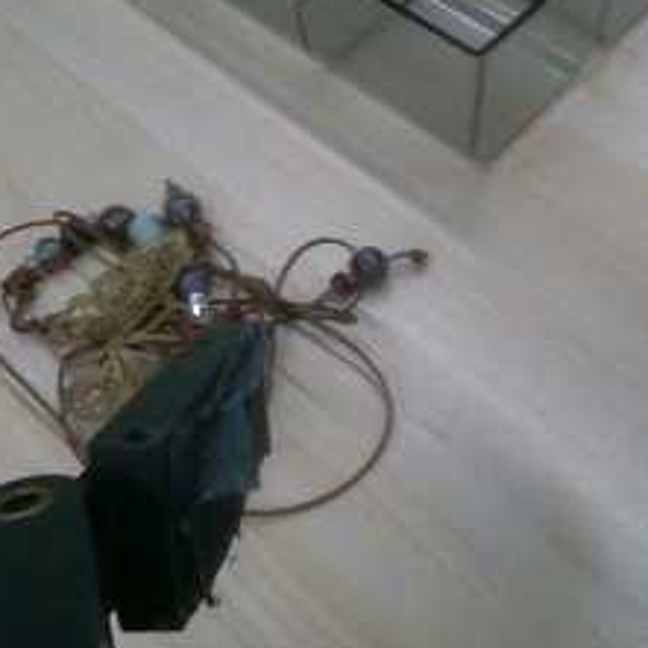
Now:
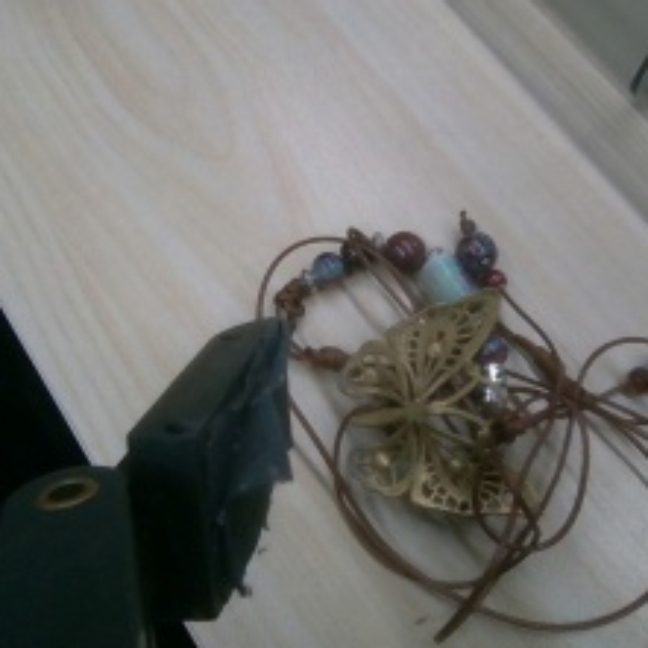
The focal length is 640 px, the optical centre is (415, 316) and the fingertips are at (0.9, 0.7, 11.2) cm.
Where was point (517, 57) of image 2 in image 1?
[222, 52]
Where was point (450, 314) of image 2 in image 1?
[146, 259]
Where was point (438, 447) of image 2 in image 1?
[141, 369]
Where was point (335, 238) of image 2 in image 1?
[44, 222]
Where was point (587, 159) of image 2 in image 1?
[289, 119]
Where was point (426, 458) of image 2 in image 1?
[132, 382]
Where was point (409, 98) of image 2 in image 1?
[126, 104]
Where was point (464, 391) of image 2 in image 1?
[161, 318]
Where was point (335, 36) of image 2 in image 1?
[58, 69]
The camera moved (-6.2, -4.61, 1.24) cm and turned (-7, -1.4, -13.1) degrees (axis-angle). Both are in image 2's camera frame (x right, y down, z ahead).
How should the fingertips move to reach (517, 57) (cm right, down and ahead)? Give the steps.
In image 1: (222, 52)
Lens distortion: small
With the camera's turn undone = (222, 52) rotated by (7, 1.4, 13.1) degrees = (305, -81)
Shift in x = 305 - 517 = -212 px
Pixels from centre = 305 - 415 = -110 px
Depth = (focal length * move right - pixels from centre * move ahead) / shift = (640 * (-6.2) - (-110) * 1.24) / (-212) = (-3968 - (-136.4)) / (-212) = -3831.6 / (-212) = 18.1 cm
Right of the camera = (x - centre x) * depth / focal length = (517 - 415) * 18.1 / 640 = 2.9 cm
Down from the camera = (y - centre y) * depth / focal length = (57 - 316) * 18.1 / 640 = -7.3 cm
From the fingertips = (right, down, depth) - fingertips = (2.9, -7.3, 18.1) - (0.9, 0.7, 11.2) = (2.0, -8.0, 6.9) cm
If I closed now, would that point be between the fingertips? no
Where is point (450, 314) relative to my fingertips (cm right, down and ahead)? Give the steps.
In image 1: (146, 259)
Lens distortion: small
With the camera's turn undone = (146, 259) rotated by (7, 1.4, 13.1) degrees = (187, 121)
Shift in x = 187 - 450 = -263 px
Pixels from centre = 187 - 415 = -228 px
Depth = (focal length * move right - pixels from centre * move ahead) / shift = (640 * (-6.2) - (-228) * 1.24) / (-263) = (-3968 - (-282.72)) / (-263) = -3685.28 / (-263) = 14.0 cm
Right of the camera = (x - centre x) * depth / focal length = (450 - 415) * 14.0 / 640 = 0.8 cm
Down from the camera = (y - centre y) * depth / focal length = (314 - 316) * 14.0 / 640 = 0.0 cm
From the fingertips = (right, down, depth) - fingertips = (0.8, 0.0, 14.0) - (0.9, 0.7, 11.2) = (-0.1, -0.7, 2.8) cm
If I closed now, would that point be between the fingertips? no
